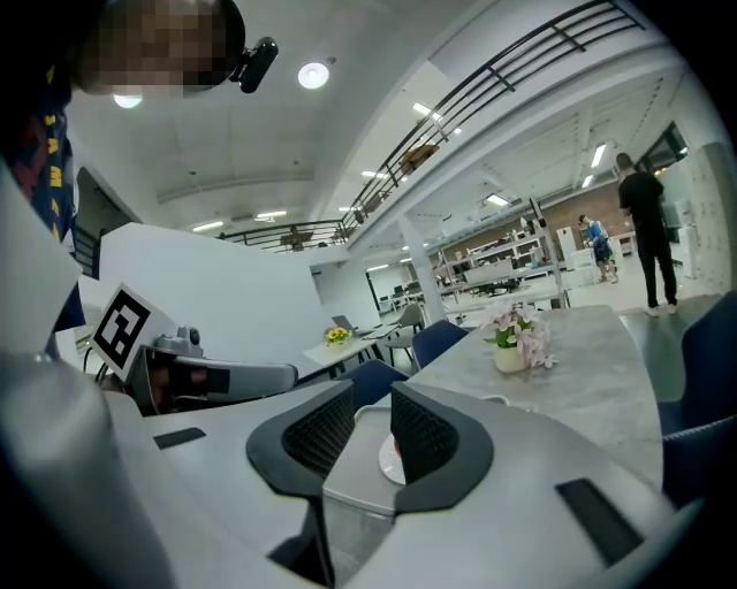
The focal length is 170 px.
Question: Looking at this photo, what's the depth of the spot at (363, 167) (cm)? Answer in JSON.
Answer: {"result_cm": 421.8}

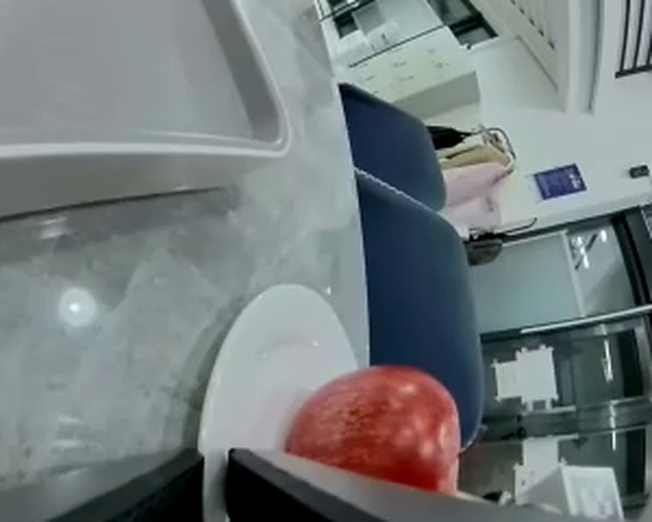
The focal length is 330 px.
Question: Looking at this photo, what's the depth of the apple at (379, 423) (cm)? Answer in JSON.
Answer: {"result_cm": 12.4}

